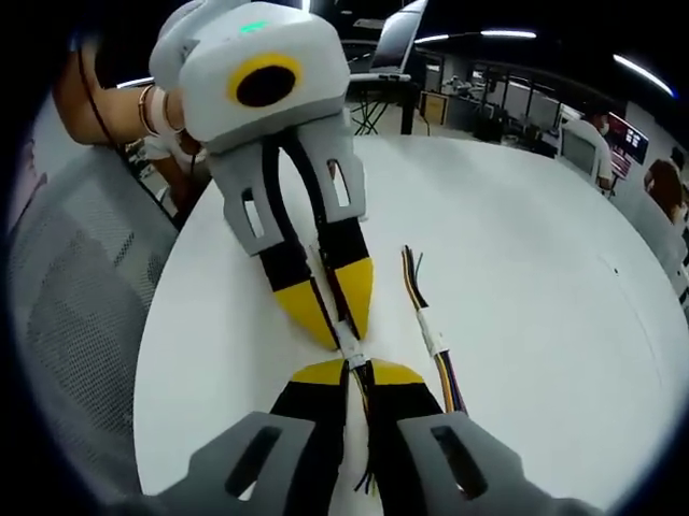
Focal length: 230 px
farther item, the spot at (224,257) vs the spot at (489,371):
the spot at (224,257)
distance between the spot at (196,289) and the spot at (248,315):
0.064 m
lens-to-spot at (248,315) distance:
0.149 m
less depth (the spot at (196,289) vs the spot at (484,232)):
the spot at (196,289)
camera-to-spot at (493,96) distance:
2.994 m
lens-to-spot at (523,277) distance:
0.169 m
